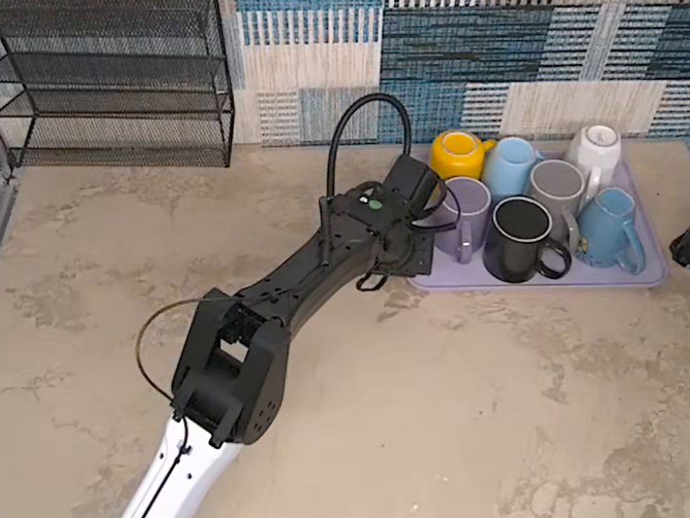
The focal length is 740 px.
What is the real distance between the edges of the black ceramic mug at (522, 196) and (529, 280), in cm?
12.2
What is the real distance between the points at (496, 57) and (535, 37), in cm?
6.4
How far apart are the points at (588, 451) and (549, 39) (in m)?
0.603
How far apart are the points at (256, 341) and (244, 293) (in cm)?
5.6
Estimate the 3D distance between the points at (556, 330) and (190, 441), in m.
0.557
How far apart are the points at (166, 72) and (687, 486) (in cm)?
91.7
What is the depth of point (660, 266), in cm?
106.8
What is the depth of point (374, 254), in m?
0.801
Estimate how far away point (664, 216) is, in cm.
113.1
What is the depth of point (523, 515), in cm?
85.8
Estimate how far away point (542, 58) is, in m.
1.148
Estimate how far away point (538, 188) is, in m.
1.029
